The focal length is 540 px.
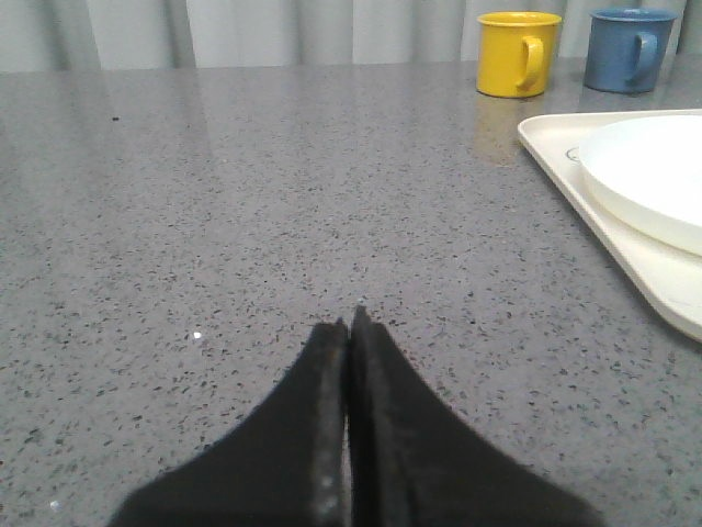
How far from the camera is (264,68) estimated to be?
68.8cm

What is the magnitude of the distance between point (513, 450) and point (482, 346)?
0.05m

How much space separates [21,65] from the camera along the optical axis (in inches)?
26.95

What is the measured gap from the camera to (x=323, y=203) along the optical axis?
0.33 meters

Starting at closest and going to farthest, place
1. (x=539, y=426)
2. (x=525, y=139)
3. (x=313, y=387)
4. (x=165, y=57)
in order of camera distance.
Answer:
1. (x=313, y=387)
2. (x=539, y=426)
3. (x=525, y=139)
4. (x=165, y=57)

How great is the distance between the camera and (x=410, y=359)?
0.21 meters

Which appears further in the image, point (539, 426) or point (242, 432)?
point (539, 426)

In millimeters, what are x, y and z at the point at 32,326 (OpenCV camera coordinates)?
(-138, 38, 234)

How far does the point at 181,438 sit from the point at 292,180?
0.22 m

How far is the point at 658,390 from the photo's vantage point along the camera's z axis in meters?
0.19

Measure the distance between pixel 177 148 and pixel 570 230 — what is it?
0.30 meters

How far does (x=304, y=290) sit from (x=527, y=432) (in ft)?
0.38

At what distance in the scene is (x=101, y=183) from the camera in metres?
0.37

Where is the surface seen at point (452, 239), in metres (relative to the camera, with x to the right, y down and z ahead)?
(0.054, 0.000, 0.290)

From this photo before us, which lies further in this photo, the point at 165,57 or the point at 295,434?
the point at 165,57

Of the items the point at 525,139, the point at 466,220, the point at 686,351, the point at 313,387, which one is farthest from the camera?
the point at 525,139

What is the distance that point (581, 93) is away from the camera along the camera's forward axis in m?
0.54

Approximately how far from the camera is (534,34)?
19.41 inches

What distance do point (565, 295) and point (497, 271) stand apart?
0.03 meters

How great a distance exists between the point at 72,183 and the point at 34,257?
0.335 feet

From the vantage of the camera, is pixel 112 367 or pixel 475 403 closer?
pixel 475 403

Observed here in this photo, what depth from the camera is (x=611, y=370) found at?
0.660ft

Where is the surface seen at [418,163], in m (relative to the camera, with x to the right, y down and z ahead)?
(0.048, -0.055, 0.391)
